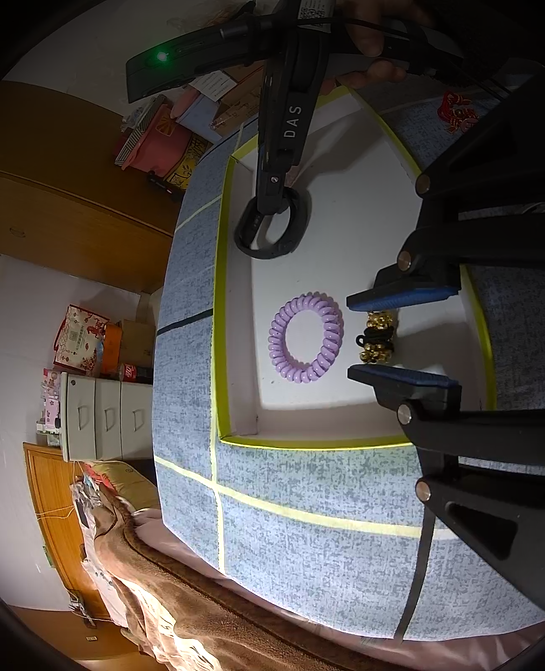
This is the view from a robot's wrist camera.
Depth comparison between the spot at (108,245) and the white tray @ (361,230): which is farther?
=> the spot at (108,245)
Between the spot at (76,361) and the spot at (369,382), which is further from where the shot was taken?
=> the spot at (76,361)
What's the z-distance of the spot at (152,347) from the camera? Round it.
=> 1.42 meters
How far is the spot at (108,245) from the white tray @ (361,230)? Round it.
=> 1.24 meters
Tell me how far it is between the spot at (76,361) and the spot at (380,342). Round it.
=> 1.53 meters
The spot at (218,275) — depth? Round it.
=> 0.18 meters
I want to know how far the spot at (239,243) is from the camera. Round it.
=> 0.19 meters
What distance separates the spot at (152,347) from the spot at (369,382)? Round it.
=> 1.58 meters
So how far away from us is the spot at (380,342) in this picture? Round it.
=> 0.12 meters
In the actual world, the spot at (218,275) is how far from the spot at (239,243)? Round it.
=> 0.03 meters
